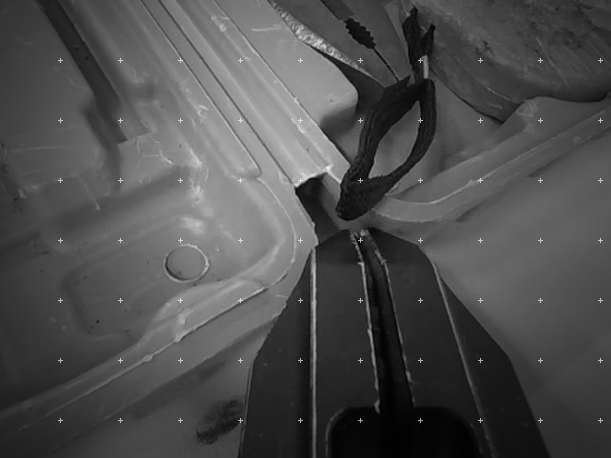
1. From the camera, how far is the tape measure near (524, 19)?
0.131 metres
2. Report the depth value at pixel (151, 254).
0.098 metres
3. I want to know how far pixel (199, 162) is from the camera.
0.105 metres
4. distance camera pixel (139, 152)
0.105 metres
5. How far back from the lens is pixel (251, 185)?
0.099 metres
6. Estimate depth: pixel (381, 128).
0.109 metres
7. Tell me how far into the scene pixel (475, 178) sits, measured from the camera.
0.109 metres
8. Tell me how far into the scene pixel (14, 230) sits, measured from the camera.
0.094 metres
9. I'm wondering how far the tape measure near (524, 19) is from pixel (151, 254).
0.106 metres
